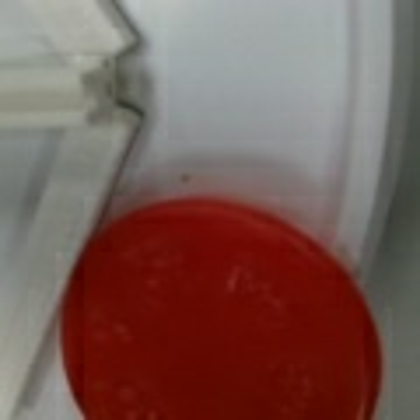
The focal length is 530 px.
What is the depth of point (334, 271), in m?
0.091
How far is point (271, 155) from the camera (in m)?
0.098
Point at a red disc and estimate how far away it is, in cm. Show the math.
Position in the image: (183, 309)
Edge pixels: (64, 309), (365, 309)
Size in the image = 365 - 64 = 301 px
Actual size ≈ 6.1 cm
Distance from the camera = focal length * actual size / size in the image = 530 * 6.1 / 301 = 10.7 cm
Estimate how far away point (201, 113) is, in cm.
9.7
